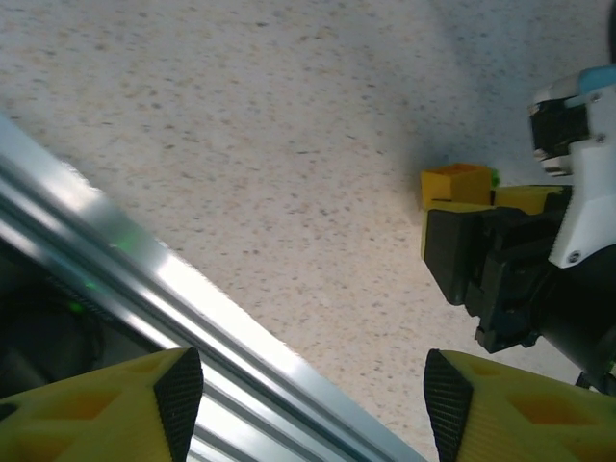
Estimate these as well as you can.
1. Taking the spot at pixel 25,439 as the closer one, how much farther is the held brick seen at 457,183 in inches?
7
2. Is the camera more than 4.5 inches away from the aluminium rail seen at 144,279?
Yes
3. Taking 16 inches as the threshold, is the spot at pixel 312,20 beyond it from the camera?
No
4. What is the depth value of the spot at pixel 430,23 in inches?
10
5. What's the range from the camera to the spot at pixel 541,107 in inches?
6
